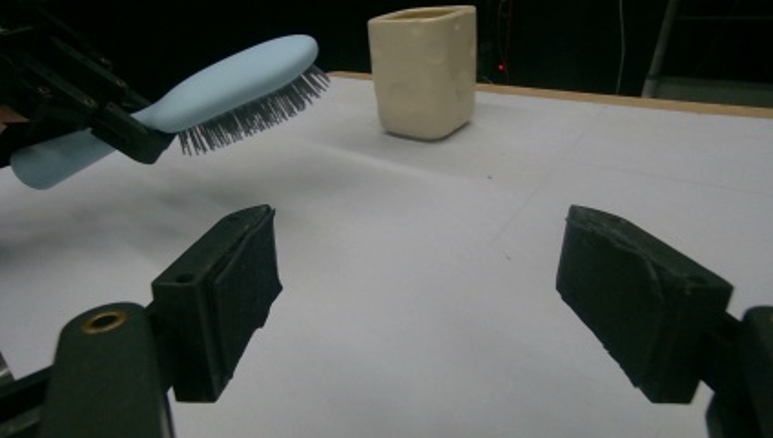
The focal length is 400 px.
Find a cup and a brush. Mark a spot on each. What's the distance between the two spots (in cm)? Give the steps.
Cup: at (422, 39), depth ≈ 32.7 cm
Brush: at (261, 86), depth ≈ 24.5 cm
Offset across the image ≈ 12.6 cm
Depth offset = 32.7 − 24.5 = 8.2 cm
Distance = √(offset across the image² + depth offset²) = √(12.6² + 8.2²) = 15.0 cm
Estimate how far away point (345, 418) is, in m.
0.158
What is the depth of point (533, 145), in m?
0.354
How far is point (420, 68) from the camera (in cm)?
34.0
